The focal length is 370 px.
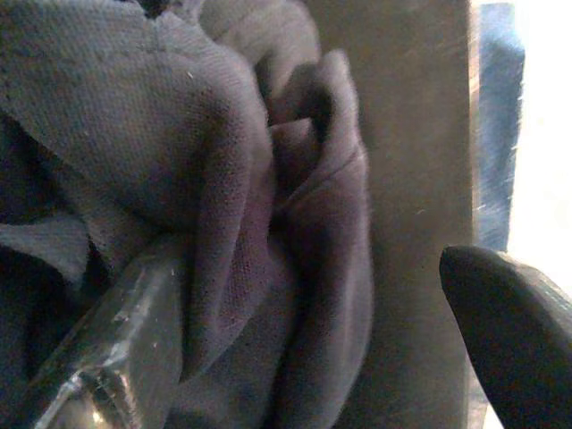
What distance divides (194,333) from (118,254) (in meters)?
0.025

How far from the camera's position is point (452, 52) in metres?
0.164

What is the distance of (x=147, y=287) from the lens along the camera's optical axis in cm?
6.8

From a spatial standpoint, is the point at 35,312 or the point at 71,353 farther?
the point at 35,312

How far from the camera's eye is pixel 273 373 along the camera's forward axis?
0.323 feet

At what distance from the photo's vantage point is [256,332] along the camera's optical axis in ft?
0.311

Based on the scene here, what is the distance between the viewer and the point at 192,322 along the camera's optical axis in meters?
0.080

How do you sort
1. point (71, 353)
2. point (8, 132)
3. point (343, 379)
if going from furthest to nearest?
point (343, 379)
point (8, 132)
point (71, 353)

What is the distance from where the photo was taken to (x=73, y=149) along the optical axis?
70 millimetres

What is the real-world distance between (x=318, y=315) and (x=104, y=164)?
6.6 cm

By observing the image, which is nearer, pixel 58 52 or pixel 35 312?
pixel 58 52

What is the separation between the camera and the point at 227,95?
7.5 cm

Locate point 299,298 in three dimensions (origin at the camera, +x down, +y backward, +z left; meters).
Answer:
(0.024, -0.102, -0.003)

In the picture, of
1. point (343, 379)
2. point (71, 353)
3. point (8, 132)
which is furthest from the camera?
point (343, 379)

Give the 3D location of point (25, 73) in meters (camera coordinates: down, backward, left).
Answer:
(-0.024, -0.061, 0.045)

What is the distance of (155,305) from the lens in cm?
6.6

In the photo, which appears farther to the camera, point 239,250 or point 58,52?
point 239,250

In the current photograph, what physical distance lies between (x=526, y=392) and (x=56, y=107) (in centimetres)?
10.2

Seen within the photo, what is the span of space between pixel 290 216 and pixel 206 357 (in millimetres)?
46

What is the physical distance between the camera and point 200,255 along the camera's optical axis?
0.261 feet

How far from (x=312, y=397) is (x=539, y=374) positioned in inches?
2.14

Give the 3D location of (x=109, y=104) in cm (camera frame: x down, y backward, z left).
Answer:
(-2.0, -6.7, 3.3)
